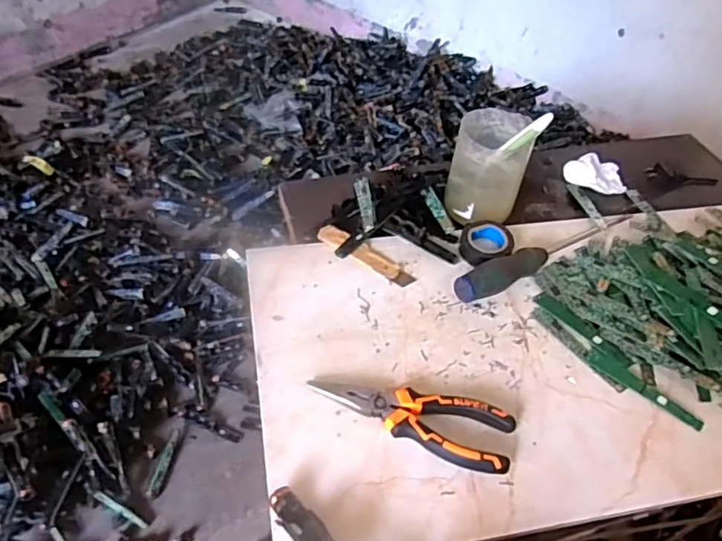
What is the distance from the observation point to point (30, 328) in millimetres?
878

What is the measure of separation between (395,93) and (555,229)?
90.5 centimetres

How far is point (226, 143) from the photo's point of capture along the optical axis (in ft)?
4.286

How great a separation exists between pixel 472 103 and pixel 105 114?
2.824 feet

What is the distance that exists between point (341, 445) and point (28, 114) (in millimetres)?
1248

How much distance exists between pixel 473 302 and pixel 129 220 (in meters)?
0.832

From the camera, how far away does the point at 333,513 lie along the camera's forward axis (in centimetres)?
39.1

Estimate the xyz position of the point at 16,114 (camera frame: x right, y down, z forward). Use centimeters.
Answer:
(-78.2, -35.5, 130.9)

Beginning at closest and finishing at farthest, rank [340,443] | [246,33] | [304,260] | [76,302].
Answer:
[340,443] → [304,260] → [76,302] → [246,33]

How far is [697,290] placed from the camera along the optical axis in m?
0.508

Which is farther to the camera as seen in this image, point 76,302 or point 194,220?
point 194,220

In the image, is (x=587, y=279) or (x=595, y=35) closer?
(x=587, y=279)

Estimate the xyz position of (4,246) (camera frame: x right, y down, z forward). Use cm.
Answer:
(-64.1, -4.3, 103.7)

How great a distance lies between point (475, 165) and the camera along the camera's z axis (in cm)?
55.1

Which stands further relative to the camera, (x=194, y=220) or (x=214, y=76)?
(x=214, y=76)

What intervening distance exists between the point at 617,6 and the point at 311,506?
118.9cm

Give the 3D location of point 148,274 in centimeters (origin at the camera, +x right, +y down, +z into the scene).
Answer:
(-38.2, 0.7, 103.9)

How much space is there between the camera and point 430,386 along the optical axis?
0.469 m

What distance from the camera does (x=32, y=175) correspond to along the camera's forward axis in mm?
1146

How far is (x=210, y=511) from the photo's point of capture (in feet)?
2.646

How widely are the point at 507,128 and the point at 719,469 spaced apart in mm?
350

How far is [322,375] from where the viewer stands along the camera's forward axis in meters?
0.462

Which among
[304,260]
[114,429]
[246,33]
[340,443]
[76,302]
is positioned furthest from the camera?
[246,33]
